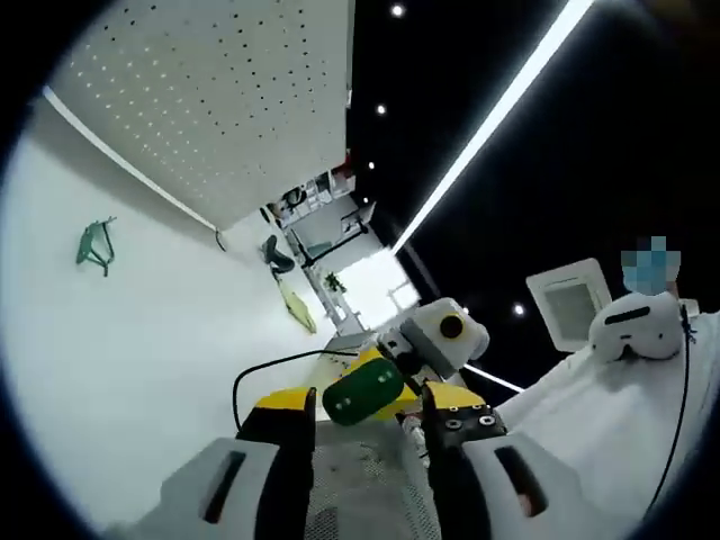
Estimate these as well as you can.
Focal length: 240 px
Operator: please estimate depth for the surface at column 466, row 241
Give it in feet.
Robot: Roughly 11.9 feet
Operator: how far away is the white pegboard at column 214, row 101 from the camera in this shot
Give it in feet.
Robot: Roughly 0.7 feet
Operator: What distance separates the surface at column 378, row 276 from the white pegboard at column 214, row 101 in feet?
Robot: Roughly 19.4 feet
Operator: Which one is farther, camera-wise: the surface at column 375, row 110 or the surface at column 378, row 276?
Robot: The surface at column 378, row 276
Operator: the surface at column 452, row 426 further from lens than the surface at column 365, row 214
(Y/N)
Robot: N
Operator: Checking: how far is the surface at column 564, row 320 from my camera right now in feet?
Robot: Roughly 5.5 feet
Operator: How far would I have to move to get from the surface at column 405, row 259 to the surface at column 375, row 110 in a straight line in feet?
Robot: Roughly 12.2 feet
